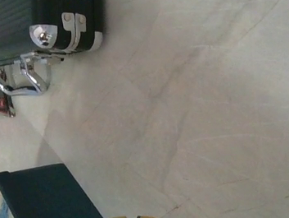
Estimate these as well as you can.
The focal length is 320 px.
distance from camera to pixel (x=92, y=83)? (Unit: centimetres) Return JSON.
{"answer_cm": 29.6}

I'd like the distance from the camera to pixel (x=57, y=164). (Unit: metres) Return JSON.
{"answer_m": 0.330}

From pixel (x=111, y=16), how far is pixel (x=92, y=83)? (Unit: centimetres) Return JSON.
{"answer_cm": 6.3}

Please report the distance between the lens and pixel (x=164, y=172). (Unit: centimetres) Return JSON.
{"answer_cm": 24.1}

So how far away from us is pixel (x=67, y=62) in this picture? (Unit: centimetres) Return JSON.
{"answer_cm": 32.2}

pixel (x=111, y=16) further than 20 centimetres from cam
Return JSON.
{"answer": true}

